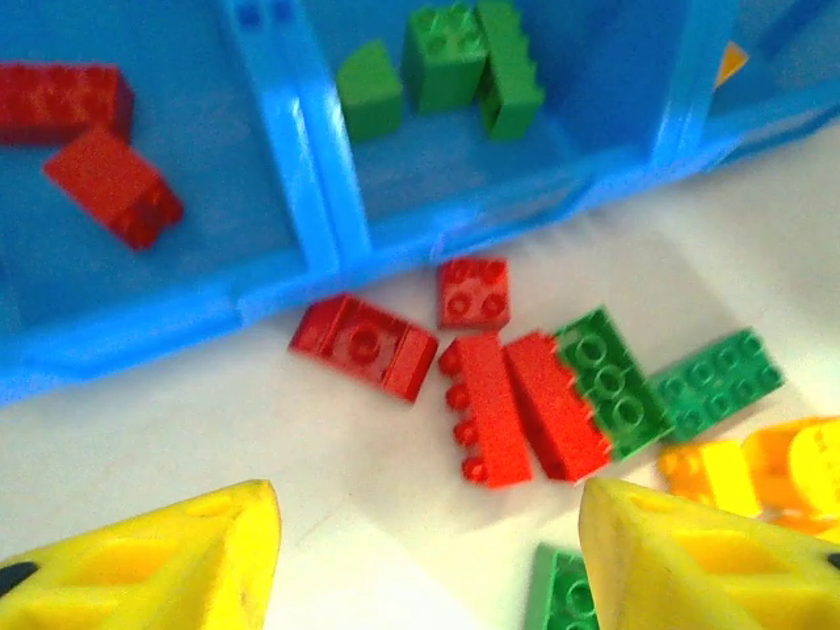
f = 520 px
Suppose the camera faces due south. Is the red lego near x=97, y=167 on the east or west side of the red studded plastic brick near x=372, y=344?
east
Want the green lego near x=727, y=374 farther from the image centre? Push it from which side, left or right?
left
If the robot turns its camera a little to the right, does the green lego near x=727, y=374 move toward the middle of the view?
yes
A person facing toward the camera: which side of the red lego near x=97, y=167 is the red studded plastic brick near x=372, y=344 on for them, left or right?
left
